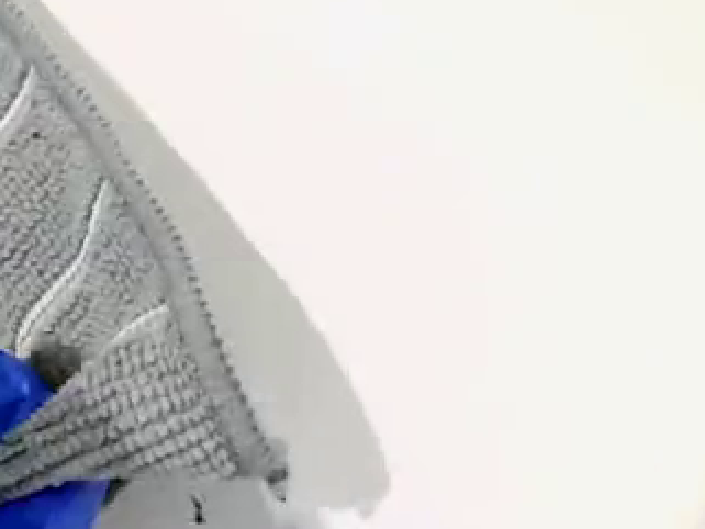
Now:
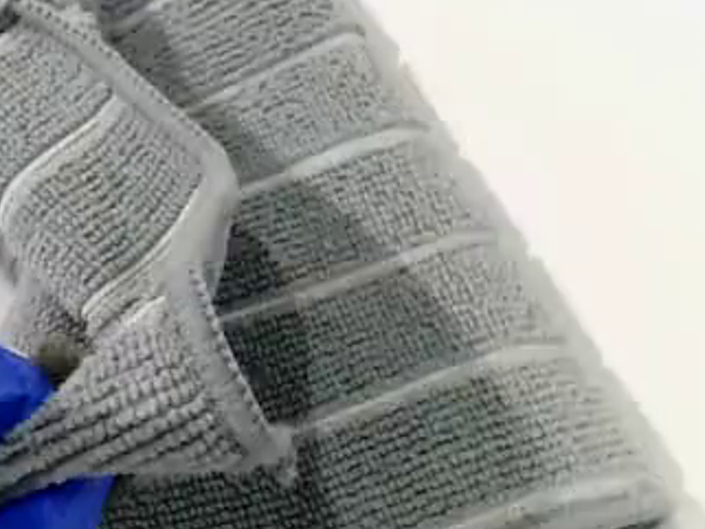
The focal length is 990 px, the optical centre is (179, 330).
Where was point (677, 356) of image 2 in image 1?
hidden
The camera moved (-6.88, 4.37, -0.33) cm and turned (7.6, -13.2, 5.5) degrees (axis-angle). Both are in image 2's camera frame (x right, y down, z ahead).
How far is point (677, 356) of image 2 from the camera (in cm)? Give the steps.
Match in image 1: hidden, so can't triangulate
Depth ≈ 18.0 cm
